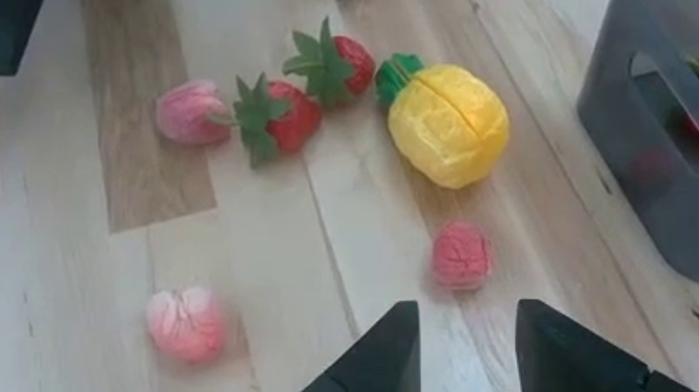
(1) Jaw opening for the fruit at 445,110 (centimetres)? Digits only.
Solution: 4.6
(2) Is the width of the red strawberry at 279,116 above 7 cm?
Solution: no
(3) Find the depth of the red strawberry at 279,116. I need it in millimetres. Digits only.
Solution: 245
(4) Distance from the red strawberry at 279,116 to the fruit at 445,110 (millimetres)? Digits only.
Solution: 73
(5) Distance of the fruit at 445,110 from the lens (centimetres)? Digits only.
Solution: 23.6
